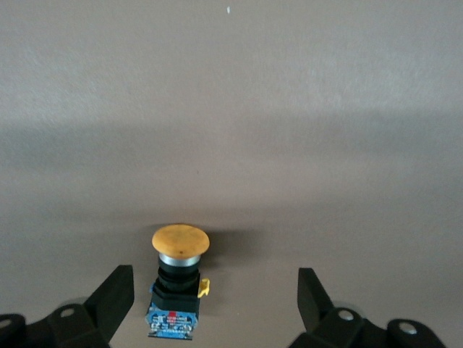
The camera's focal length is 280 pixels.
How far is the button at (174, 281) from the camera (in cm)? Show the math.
Actual size ≈ 3.9 cm
Endpoints: (155, 280), (209, 284)
Apparent size = sqrt((209 - 155)^2 + (284 - 280)^2) = 54 px
Depth = focal length * actual size / apparent size = 280 * 3.9 / 54 = 20.2 cm
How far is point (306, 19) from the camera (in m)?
0.183
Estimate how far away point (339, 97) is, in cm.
19.5
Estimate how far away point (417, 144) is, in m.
0.205
